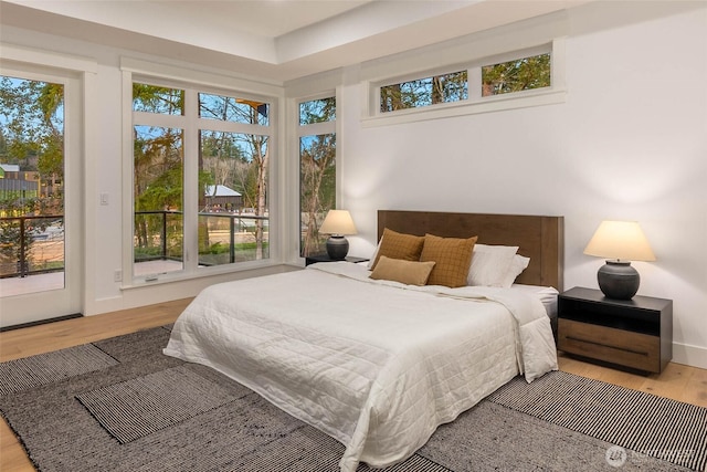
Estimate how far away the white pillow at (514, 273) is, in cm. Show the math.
Endpoints: (523, 256), (509, 288)
Real size ≈ 27.2 cm
Apparent size = √((523 − 509)² + (288 − 256)²) = 35 px
Focal length ≈ 450 px
Distance from the camera = focal length × real size / apparent size = 450 × 27.2 / 35 = 349.7 cm
